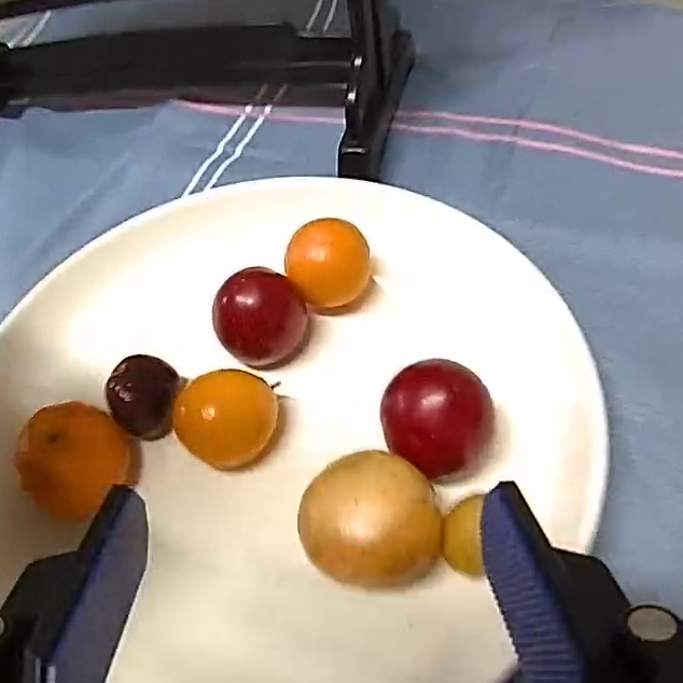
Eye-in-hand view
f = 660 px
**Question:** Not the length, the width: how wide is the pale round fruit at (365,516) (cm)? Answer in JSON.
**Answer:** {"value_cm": 4.5}

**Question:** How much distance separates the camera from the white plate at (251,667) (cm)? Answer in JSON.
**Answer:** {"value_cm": 19.9}

